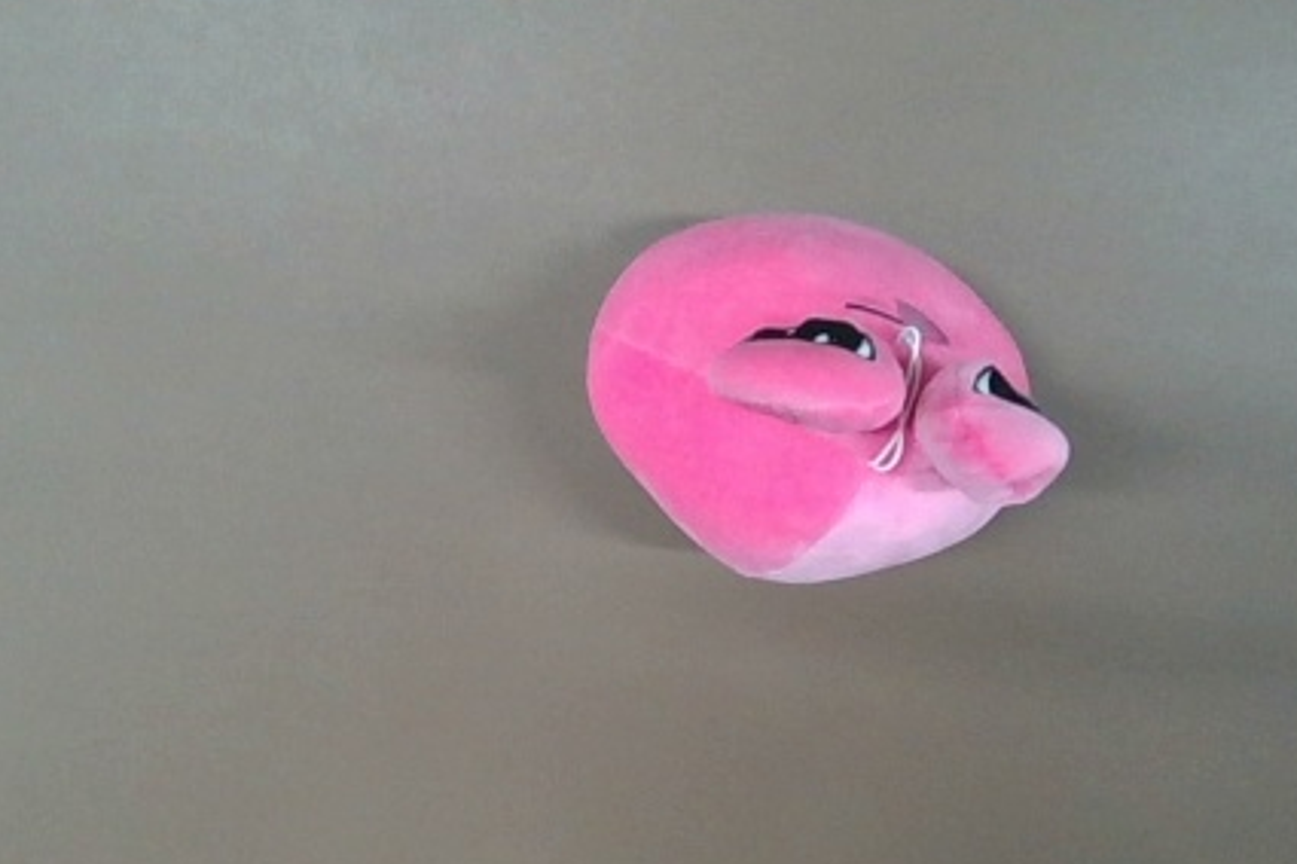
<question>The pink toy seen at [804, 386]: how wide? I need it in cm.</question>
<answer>15.3</answer>
